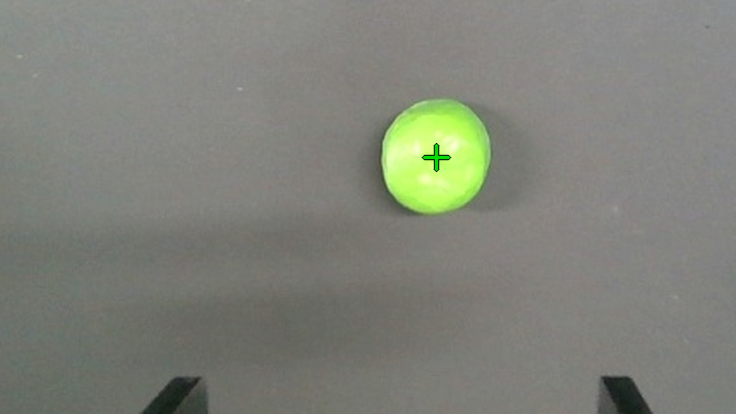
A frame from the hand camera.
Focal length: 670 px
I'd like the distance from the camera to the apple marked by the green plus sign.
42.2 centimeters
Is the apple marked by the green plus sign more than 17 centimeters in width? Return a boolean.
False
